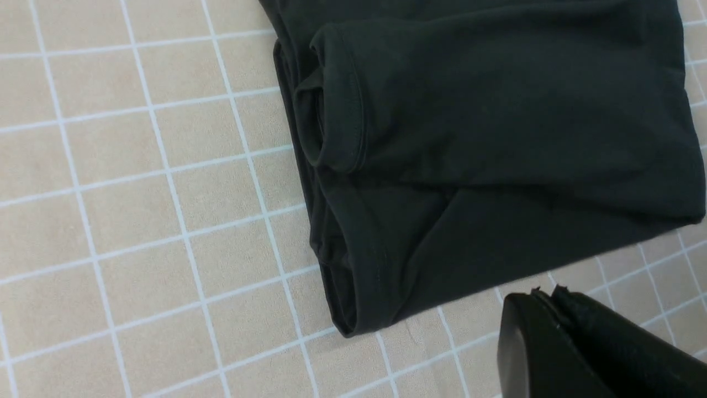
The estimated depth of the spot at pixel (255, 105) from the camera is 13 in.
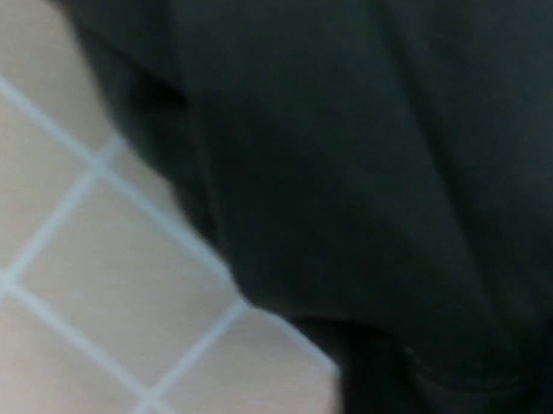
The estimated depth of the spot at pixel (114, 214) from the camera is 5 in.
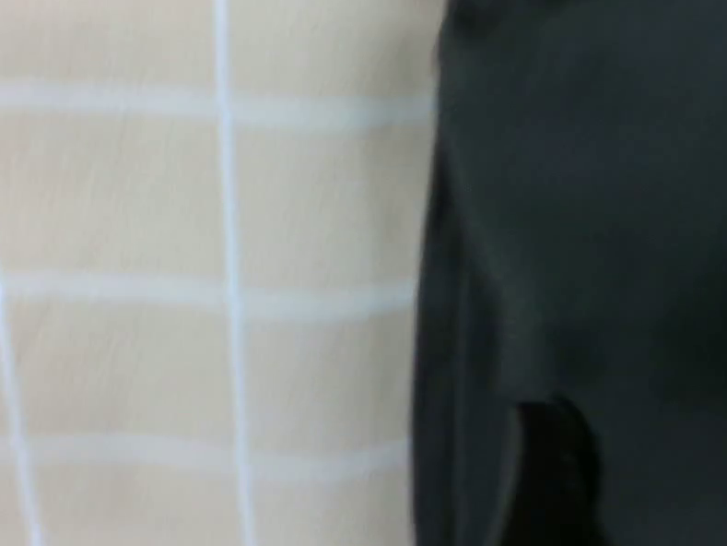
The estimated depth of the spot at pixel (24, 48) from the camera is 6 in.
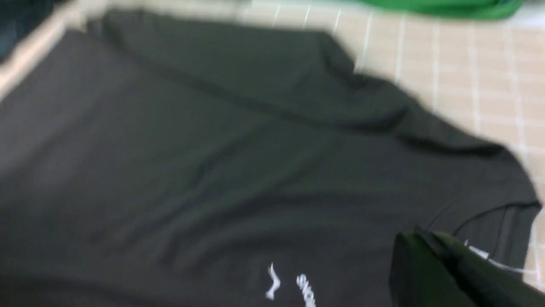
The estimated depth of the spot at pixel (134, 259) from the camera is 14 in.
